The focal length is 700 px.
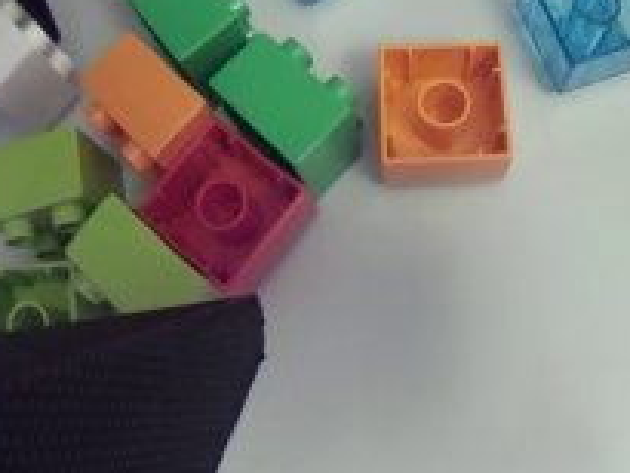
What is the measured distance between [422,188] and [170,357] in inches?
4.43

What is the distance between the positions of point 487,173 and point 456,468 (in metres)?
0.076

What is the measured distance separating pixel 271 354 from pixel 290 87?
68 millimetres

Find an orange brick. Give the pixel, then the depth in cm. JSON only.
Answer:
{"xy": [437, 105], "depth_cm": 17.4}

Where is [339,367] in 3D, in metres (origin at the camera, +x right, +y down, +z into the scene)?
(0.006, 0.033, 0.178)

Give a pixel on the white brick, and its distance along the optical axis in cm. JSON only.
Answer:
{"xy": [10, 56], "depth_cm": 17.2}

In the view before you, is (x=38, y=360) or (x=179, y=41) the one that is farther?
(x=179, y=41)

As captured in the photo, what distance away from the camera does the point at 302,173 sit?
6.45 inches

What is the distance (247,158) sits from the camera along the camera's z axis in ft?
0.566

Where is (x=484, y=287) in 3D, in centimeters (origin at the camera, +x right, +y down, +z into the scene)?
(4.3, 1.3, 17.6)

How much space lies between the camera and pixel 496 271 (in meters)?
0.177

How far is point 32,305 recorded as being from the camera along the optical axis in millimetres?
173

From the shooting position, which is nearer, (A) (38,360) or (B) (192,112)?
(A) (38,360)

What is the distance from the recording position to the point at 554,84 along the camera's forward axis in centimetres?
18.1

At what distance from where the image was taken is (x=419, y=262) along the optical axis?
0.180 meters

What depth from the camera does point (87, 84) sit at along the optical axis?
0.561 ft

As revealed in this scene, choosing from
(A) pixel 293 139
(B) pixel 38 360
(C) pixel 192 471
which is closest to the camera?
(B) pixel 38 360

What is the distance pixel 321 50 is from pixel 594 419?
0.416 ft

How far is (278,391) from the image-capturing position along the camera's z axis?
0.179 metres
